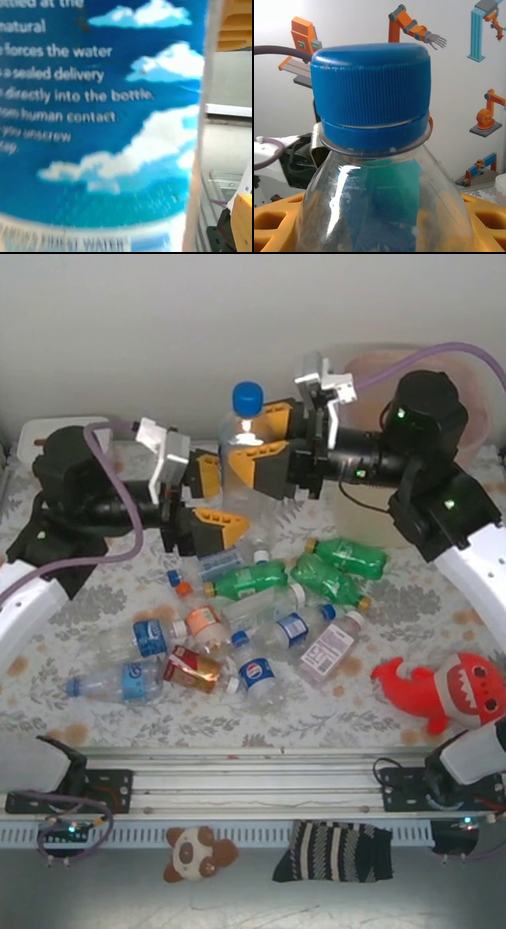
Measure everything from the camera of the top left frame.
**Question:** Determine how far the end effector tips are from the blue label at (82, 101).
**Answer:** 6.0 cm.

